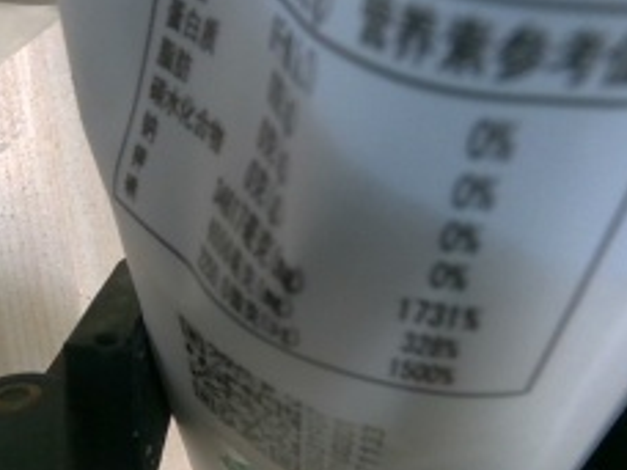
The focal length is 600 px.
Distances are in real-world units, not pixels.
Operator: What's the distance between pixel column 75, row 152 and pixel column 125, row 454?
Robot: 12.2 cm.
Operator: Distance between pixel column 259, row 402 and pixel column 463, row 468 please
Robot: 2.2 cm.
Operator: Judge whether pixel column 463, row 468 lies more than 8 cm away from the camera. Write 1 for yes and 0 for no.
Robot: 0
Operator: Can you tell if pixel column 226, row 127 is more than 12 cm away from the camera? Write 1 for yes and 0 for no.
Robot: 0
